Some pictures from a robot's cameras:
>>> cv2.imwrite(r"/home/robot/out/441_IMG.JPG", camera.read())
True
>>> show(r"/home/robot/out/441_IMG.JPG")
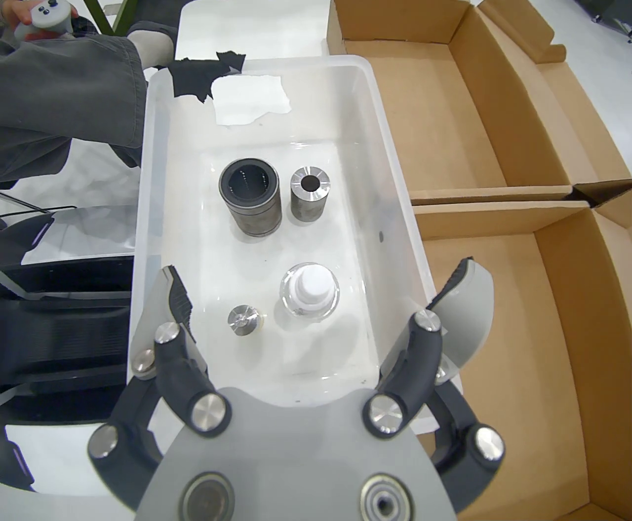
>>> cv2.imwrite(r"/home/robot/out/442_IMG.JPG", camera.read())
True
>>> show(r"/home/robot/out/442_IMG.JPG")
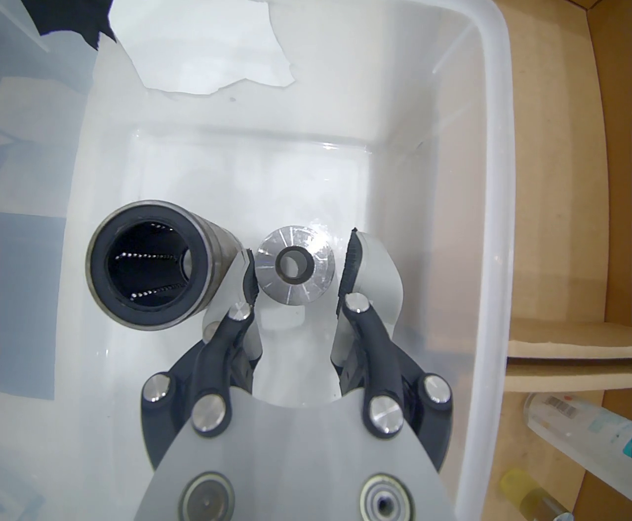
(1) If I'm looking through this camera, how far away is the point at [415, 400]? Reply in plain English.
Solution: Relative to the camera, the point at [415, 400] sits at a depth of 0.068 m.
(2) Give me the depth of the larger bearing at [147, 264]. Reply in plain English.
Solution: The larger bearing at [147, 264] is at a depth of 0.114 m.
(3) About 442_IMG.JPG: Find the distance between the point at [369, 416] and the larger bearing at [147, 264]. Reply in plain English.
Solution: Going straight from the point at [369, 416] to the larger bearing at [147, 264] covers 0.116 m.
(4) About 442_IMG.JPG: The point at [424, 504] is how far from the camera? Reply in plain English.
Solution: The distance between the lens and the point at [424, 504] is 0.043 m.
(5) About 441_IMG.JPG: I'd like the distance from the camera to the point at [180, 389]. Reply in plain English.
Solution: The depth of the point at [180, 389] is 0.067 m.
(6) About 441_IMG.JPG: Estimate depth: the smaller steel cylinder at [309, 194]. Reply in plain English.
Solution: In camera coordinates, the smaller steel cylinder at [309, 194] has a depth of 0.220 m.
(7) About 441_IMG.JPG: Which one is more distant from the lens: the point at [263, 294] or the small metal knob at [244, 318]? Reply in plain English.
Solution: Given the point at [263, 294] and the small metal knob at [244, 318], the farther one from the lens is the point at [263, 294].
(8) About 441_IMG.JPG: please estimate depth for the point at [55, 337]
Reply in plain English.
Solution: The distance between the lens and the point at [55, 337] is 0.453 m.
